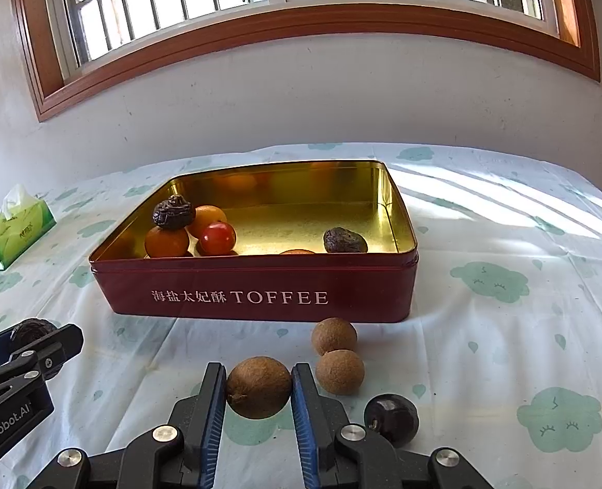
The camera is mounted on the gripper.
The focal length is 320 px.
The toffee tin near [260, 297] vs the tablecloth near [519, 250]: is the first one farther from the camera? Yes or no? no
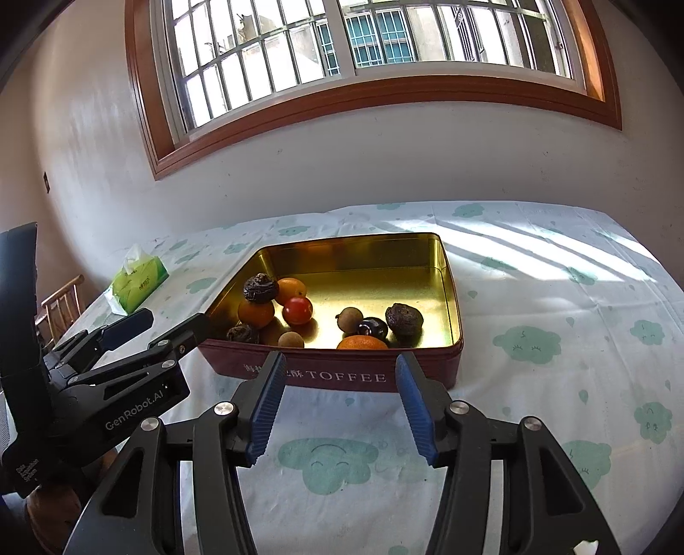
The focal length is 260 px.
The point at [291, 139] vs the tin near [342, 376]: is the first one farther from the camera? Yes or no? yes
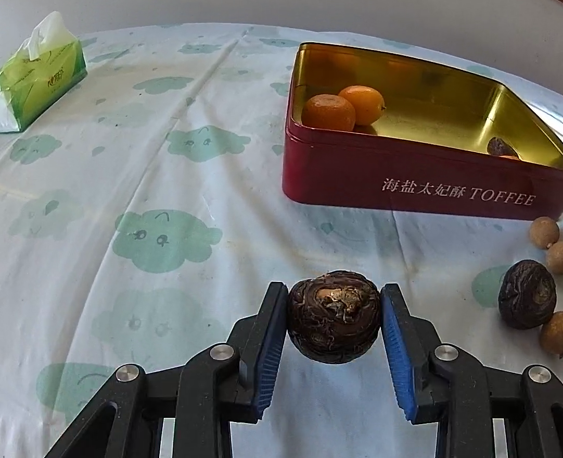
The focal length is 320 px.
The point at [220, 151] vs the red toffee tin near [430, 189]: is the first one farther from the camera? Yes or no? yes
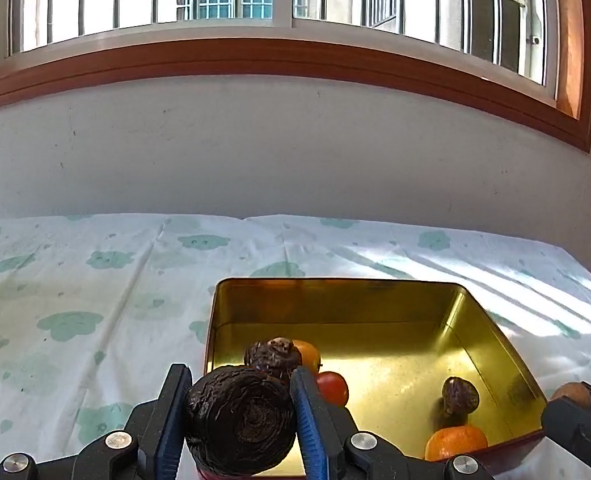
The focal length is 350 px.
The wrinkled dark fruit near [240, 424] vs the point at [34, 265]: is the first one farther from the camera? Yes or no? no
